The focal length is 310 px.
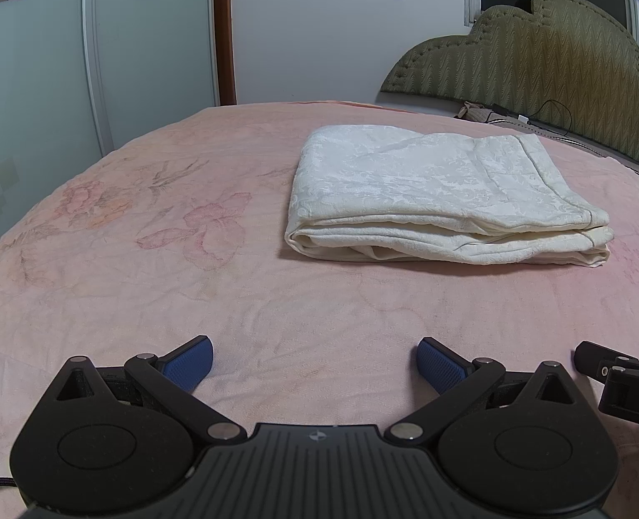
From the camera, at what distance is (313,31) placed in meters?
1.163

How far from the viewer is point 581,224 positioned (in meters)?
0.194

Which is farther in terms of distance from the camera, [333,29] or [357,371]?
[333,29]

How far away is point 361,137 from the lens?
12.66 inches

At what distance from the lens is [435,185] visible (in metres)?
0.243

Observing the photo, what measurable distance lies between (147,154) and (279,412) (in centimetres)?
40.2

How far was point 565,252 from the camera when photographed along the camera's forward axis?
19.1cm

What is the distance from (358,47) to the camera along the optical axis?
3.873 feet

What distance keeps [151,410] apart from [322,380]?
0.088 m

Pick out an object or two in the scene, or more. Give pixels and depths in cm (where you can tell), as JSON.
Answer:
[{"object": "pink bedspread", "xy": [153, 259], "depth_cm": 20.3}, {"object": "cream-white pants", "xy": [436, 197], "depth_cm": 19.9}, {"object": "wardrobe door", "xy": [49, 71]}, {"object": "wooden post", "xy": [225, 45], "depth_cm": 120.4}]

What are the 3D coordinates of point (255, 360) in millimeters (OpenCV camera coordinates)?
(-31, 49, 144)

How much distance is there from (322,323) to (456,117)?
1.405 metres

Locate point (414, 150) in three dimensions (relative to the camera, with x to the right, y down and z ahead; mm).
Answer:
(99, -114, 304)

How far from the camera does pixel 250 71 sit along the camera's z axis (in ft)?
4.326

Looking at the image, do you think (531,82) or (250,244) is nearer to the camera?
(250,244)

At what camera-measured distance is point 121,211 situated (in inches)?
10.10

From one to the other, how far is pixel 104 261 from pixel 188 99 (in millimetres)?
1193

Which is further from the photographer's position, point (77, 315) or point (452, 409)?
point (77, 315)
